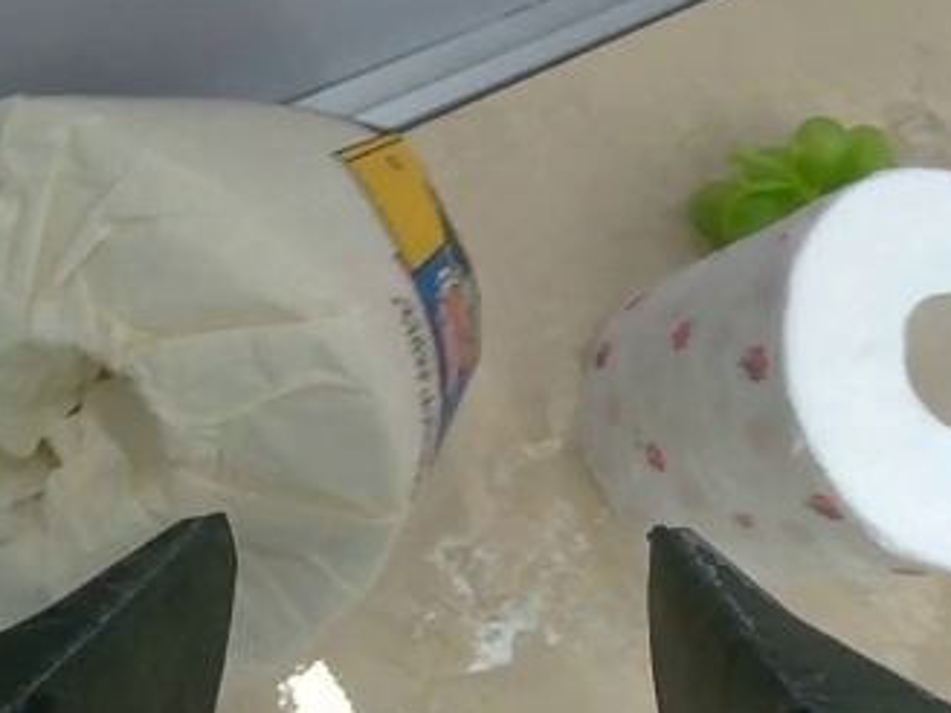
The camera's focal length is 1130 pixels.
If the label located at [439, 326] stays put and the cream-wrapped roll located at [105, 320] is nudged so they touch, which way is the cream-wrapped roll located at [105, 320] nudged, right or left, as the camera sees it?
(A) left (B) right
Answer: B
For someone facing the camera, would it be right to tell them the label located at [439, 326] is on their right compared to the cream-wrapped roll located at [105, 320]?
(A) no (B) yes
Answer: A
